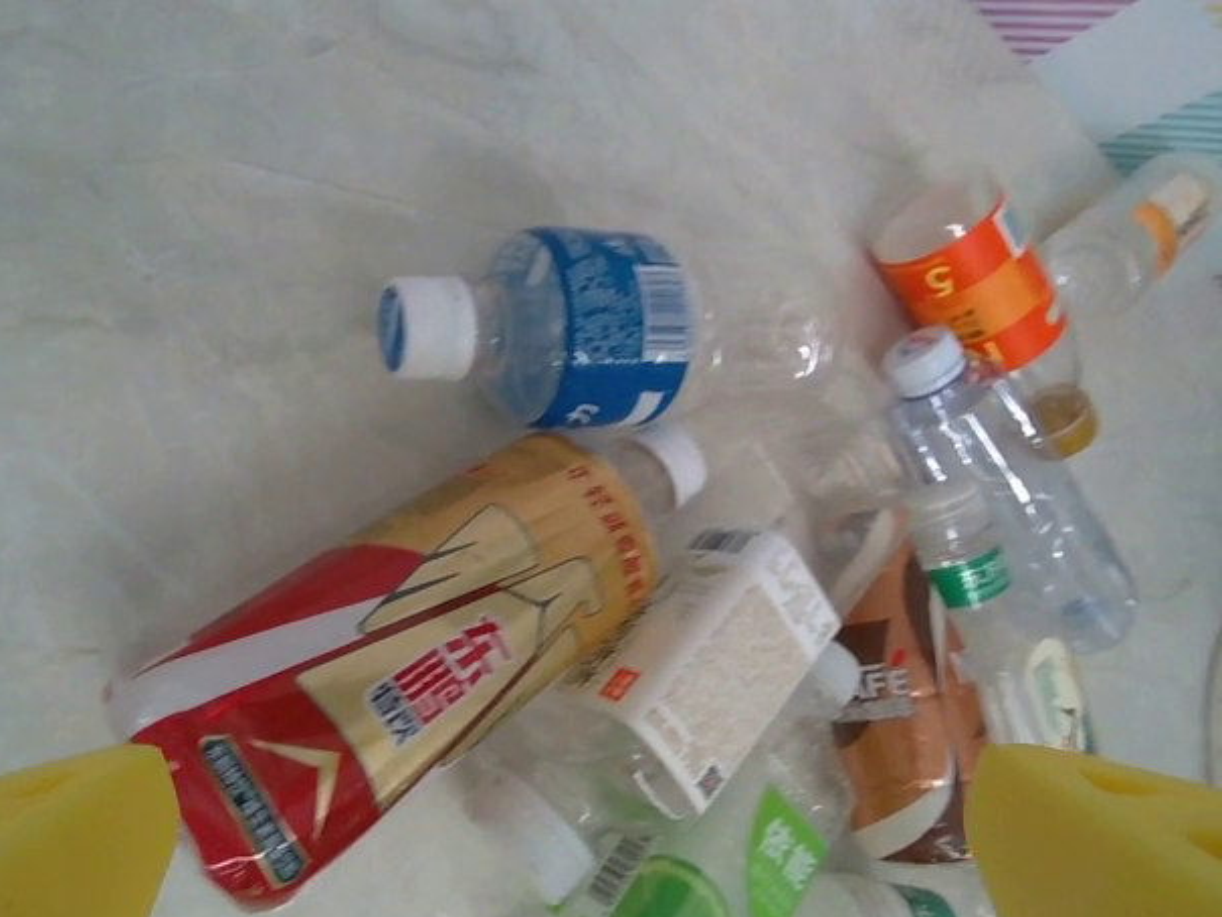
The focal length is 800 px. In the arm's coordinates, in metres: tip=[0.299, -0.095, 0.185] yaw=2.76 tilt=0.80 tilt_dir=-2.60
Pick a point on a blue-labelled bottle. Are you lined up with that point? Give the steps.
Blue-labelled bottle: pixel (586, 328)
Spot straight below the gripper: (329, 703)
Error right in the image ≈ 0.069 m
Error up in the image ≈ 0.101 m
Image right, in the arm's axes = (cos(yaw), sin(yaw)) = (cos(2.76), sin(2.76)) = (-0.928, 0.372)
Image up, in the arm's axes = (-sin(yaw), cos(yaw)) = (-0.372, -0.928)
Move = error right * image right + error up * image up = 0.069 * (-0.928, 0.372) + 0.101 * (-0.372, -0.928) = (-0.102, -0.068) m
Target = tip + move = (0.299, -0.095) + (-0.102, -0.068) = (0.197, -0.163) m
Distance to move = sqrt((-0.102)^2 + (-0.068)^2) = 0.123 m
Lined up (within 0.02 m)? 0.123 >= 0.02, so no
